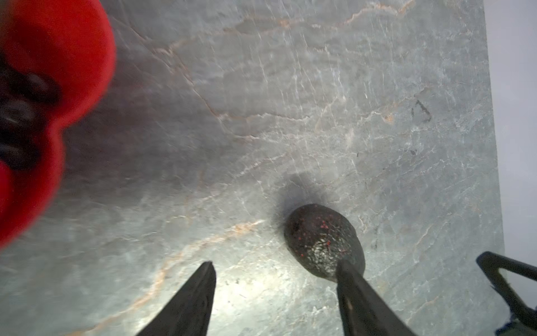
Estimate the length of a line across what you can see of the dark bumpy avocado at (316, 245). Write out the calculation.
True size ~ 6.1 cm
Opposite edges: (293, 254), (355, 231)
Apparent size = sqrt((355 - 293)**2 + (254 - 231)**2) = 66 px
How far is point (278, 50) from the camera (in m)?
0.204
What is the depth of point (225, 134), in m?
0.180
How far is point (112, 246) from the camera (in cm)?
14.5
